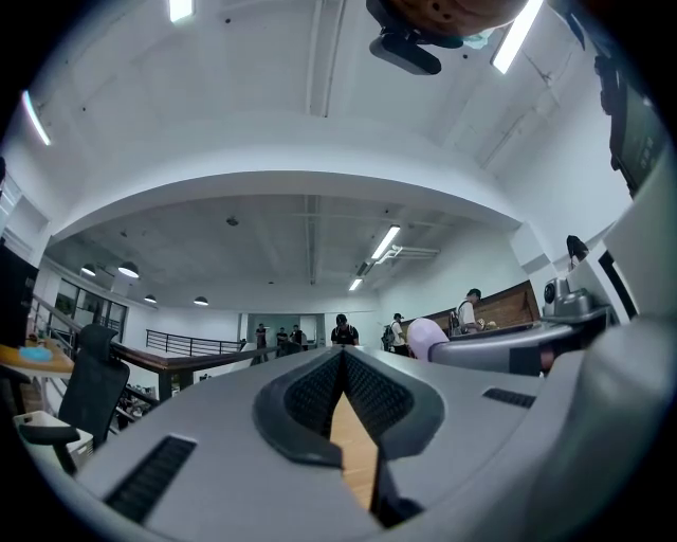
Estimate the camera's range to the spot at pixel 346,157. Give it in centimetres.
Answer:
About 109.4 centimetres.
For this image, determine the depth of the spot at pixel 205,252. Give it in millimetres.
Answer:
Its depth is about 3639 millimetres.
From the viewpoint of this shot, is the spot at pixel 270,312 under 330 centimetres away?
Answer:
No
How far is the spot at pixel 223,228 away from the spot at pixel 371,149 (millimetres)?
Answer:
The distance is about 3356 millimetres.
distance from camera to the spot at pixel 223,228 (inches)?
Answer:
I'd estimate 118.3 inches.
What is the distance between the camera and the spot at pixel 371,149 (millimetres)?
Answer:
It's roughly 1216 millimetres from the lens.
